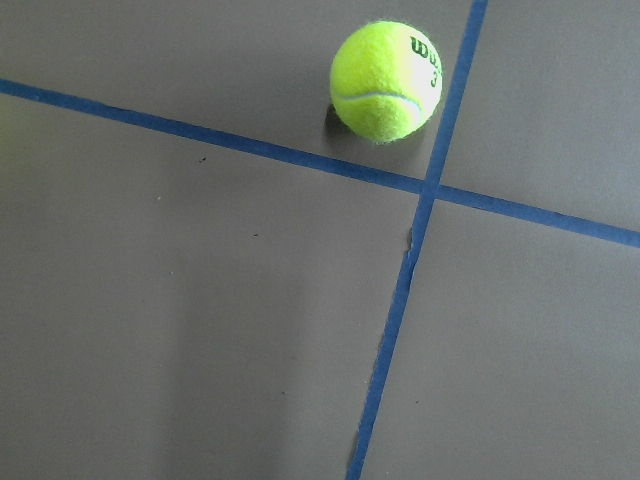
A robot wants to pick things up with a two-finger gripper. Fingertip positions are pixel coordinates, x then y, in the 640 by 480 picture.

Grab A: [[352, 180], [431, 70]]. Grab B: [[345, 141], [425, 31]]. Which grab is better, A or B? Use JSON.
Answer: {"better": "B", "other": "finger_hits_object"}

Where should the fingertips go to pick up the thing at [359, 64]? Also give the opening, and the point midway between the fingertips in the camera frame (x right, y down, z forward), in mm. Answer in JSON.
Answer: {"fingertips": [[313, 71], [455, 104]], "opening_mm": 90, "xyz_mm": [38, -93, 284]}

